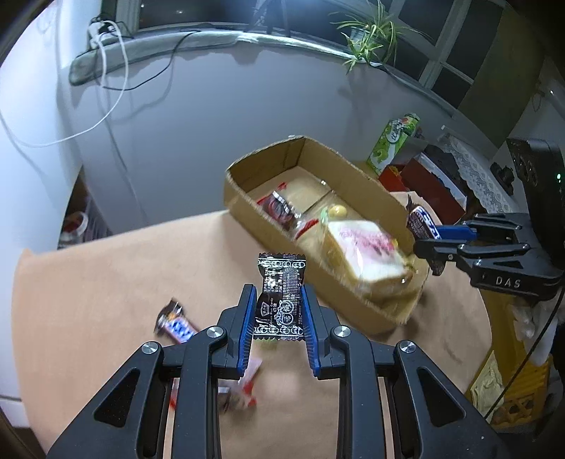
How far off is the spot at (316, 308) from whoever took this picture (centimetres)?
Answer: 9.6
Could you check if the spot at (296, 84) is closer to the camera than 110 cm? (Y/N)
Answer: Y.
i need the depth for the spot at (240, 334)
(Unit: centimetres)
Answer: 7.7
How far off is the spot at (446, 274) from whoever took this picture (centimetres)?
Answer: 31.0
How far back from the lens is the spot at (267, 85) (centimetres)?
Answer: 48.8
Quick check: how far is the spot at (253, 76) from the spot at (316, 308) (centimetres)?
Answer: 57.6
